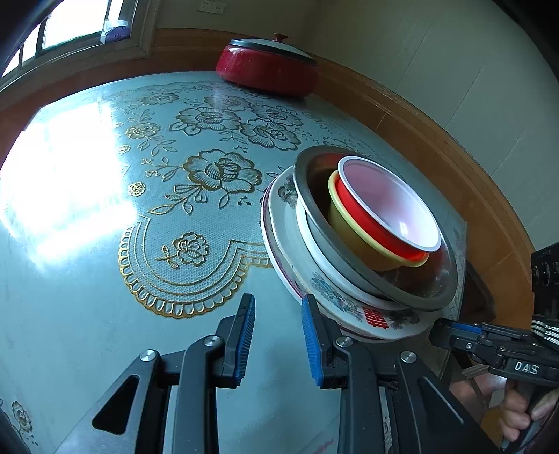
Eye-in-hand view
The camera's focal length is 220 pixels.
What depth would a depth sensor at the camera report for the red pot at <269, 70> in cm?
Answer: 43.7
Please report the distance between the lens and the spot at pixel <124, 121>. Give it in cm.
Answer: 24.1
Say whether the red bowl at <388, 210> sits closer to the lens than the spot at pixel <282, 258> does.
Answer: no
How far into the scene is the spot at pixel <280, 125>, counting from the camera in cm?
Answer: 36.8
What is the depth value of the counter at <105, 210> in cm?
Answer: 15.2
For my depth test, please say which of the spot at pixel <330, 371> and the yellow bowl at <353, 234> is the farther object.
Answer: yellow bowl at <353, 234>
